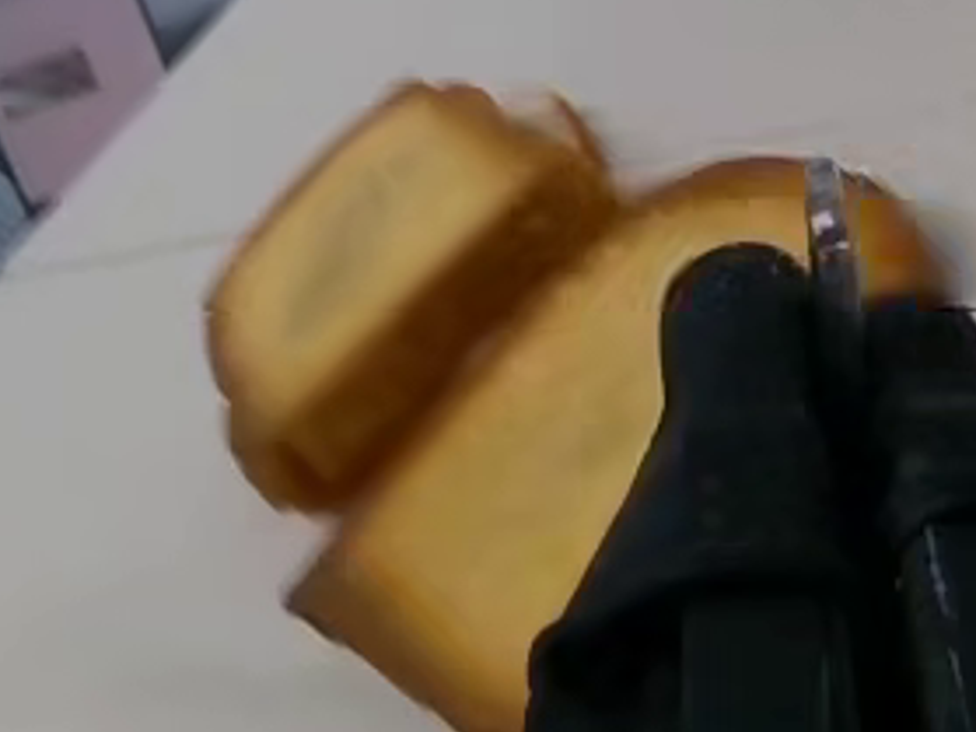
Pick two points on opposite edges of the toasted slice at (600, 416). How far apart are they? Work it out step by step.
Actual size ≈ 13.6 cm
Edge pixels: (399, 686), (791, 162)
Apparent size = √((791 - 399)² + (686 - 162)²) = 654 px
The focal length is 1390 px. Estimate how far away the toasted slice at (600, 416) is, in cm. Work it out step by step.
Depth = focal length × actual size / apparent size = 1390 × 13.6 / 654 = 28.9 cm
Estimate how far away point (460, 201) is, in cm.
35.4
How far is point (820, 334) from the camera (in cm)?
8.5
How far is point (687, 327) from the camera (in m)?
0.088
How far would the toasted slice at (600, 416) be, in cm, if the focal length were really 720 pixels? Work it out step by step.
Depth = focal length × actual size / apparent size = 720 × 13.6 / 654 = 15.0 cm
